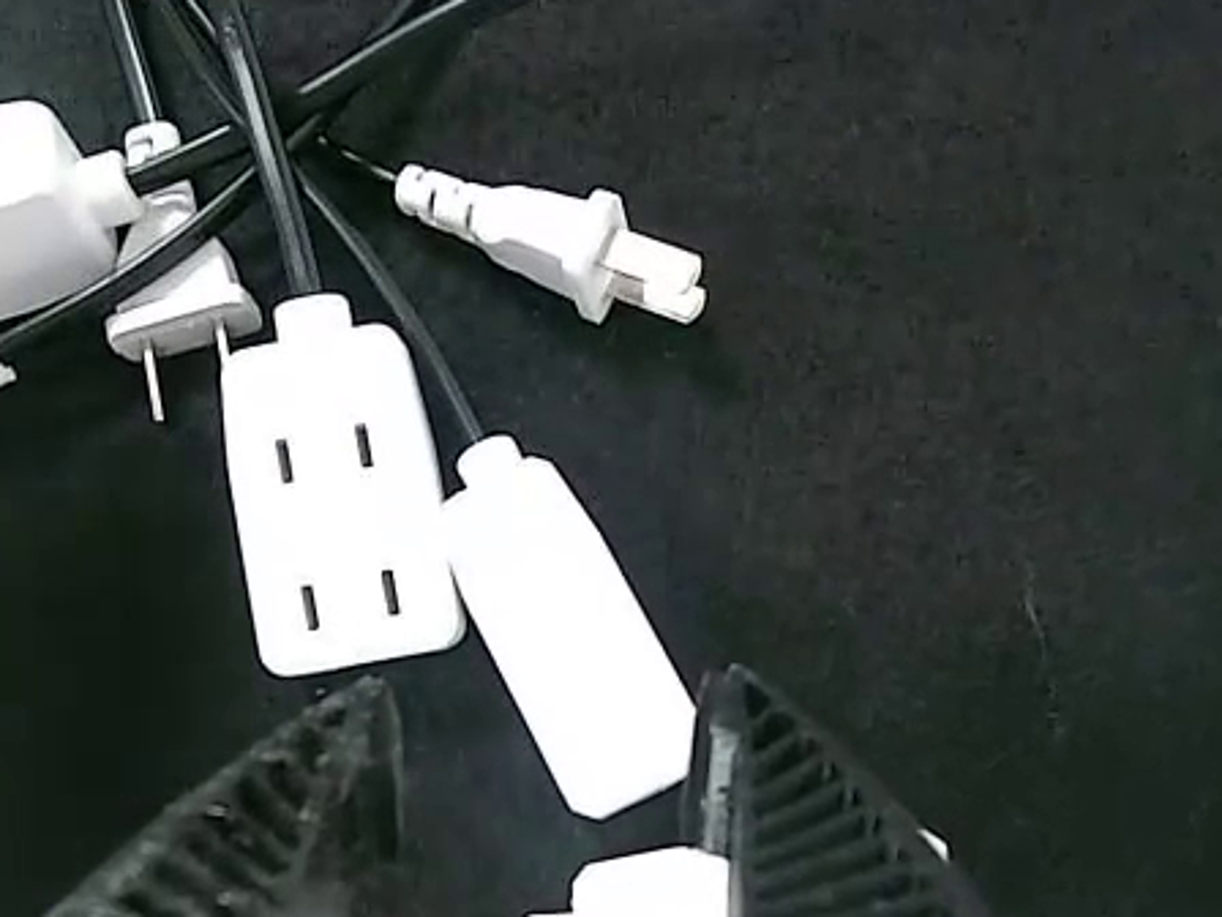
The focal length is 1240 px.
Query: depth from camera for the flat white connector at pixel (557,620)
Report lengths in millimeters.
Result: 165mm
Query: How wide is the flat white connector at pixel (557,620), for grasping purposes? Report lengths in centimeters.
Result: 2.1cm
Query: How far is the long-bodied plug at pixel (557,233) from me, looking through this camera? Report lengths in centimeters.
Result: 18.6cm
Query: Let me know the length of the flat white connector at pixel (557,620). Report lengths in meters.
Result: 0.056m
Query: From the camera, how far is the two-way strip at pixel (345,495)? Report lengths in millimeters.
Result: 176mm
